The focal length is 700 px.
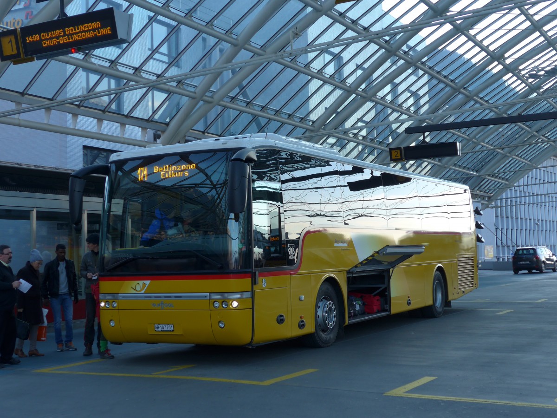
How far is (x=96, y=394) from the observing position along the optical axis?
761 centimetres

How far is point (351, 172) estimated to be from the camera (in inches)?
492

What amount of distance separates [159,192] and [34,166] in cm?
511

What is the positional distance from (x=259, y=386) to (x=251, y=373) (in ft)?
3.36

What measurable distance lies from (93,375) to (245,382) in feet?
7.00

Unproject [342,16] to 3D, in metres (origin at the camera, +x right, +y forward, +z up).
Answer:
(2.22, 24.25, 6.63)

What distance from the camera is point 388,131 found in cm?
3656

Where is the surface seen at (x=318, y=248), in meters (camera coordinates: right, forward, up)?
(0.62, 10.96, -0.62)

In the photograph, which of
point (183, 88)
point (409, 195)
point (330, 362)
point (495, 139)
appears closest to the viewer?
point (330, 362)

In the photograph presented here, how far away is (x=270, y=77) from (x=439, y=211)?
11.4 meters

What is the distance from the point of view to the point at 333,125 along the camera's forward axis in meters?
30.6

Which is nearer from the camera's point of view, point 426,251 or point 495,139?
point 426,251

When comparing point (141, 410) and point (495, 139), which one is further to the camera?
point (495, 139)

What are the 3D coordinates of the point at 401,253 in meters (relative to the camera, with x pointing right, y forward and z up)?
(2.34, 13.37, -0.84)

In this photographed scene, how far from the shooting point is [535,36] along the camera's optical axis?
104 feet

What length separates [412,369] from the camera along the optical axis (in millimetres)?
8773

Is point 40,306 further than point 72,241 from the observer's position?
No

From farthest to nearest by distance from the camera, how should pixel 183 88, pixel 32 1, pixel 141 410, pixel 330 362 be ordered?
pixel 183 88 → pixel 32 1 → pixel 330 362 → pixel 141 410

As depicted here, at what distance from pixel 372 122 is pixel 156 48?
1482cm

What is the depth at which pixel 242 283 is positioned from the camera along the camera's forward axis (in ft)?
29.8

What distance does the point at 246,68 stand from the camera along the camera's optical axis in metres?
23.2

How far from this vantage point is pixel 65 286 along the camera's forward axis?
1137 centimetres

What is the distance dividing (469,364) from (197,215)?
13.2ft
